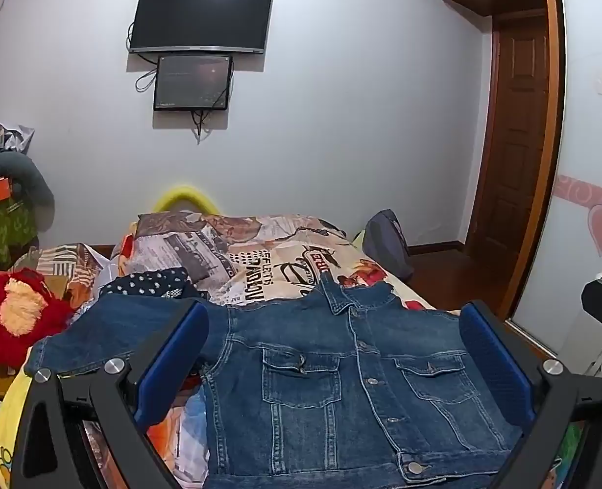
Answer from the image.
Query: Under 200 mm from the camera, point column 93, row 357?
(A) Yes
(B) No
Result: B
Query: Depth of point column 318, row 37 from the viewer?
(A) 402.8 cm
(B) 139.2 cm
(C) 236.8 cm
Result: B
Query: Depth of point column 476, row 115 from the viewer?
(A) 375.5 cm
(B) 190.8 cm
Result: B
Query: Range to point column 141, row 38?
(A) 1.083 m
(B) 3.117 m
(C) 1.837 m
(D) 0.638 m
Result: A
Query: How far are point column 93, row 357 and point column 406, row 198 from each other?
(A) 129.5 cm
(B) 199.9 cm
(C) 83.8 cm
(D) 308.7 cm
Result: B
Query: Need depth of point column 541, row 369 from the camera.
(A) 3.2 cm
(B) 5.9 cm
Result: B
